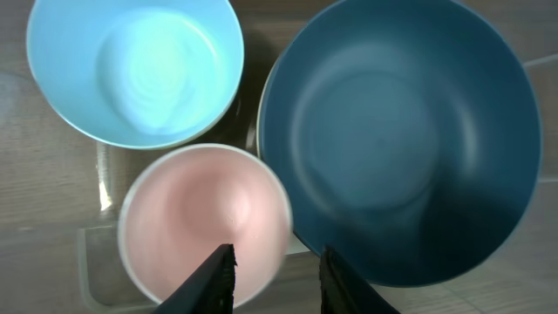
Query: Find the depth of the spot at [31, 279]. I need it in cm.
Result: 21.3 cm from the camera.
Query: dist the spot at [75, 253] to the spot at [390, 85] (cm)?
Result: approx 28.6 cm
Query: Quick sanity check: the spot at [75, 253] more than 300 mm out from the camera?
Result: no
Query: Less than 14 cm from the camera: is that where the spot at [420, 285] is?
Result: no
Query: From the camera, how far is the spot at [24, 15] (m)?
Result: About 0.220 m.
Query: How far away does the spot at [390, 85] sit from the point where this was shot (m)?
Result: It's about 0.235 m away.
